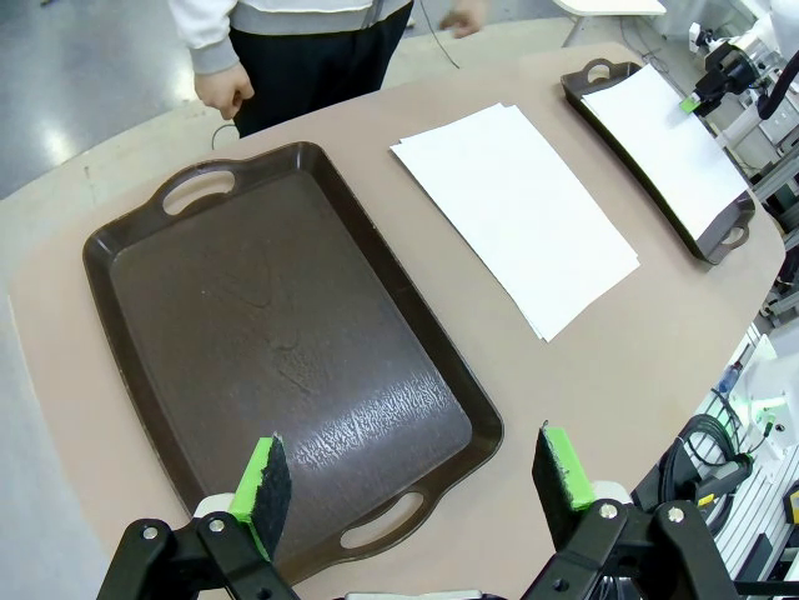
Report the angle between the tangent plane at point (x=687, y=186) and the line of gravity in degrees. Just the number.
89
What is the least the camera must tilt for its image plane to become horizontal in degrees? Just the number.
25
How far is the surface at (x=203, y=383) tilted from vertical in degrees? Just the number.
89
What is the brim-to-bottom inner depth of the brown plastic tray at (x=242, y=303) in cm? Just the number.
2
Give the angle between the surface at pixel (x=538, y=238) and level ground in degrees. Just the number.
0
